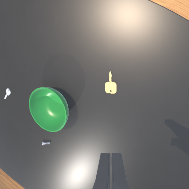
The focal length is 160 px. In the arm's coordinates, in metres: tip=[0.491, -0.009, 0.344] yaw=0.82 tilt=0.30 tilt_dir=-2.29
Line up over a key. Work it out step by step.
Key: at (110, 85)
Going straight down, the gripper lands at: (144, 84)
Offset right in the picture ≈ -0.077 m
Offset up in the picture ≈ -0.008 m
Picture right, in the arm's axes = (cos(yaw), sin(yaw)) = (cos(0.82), sin(0.82)) = (0.682, 0.731)
Picture up, in the arm's axes = (-sin(yaw), cos(yaw)) = (-0.731, 0.682)
Move = offset right × picture right + offset up × picture up = -0.077 × (0.682, 0.731) + (-0.008) × (-0.731, 0.682) = (-0.047, -0.062) m
Goal = tip + move = (0.491, -0.009) + (-0.047, -0.062) = (0.444, -0.071) m
Length of the move = √((-0.047)² + (-0.062)²) = 0.078 m
Lined up already (within 0.02 m)? 0.078 ≥ 0.02, so no
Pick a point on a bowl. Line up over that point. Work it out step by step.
Bowl: at (48, 108)
Going straight down, the gripper lands at: (144, 84)
Offset right in the picture ≈ -0.266 m
Offset up in the picture ≈ -0.086 m
Picture right, in the arm's axes = (cos(yaw), sin(yaw)) = (cos(0.82), sin(0.82)) = (0.682, 0.731)
Picture up, in the arm's axes = (-sin(yaw), cos(yaw)) = (-0.731, 0.682)
Move = offset right × picture right + offset up × picture up = -0.266 × (0.682, 0.731) + (-0.086) × (-0.731, 0.682) = (-0.119, -0.253) m
Goal = tip + move = (0.491, -0.009) + (-0.119, -0.253) = (0.372, -0.262) m
Length of the move = √((-0.119)² + (-0.253)²) = 0.280 m
Lined up already (within 0.02 m)? 0.280 ≥ 0.02, so no
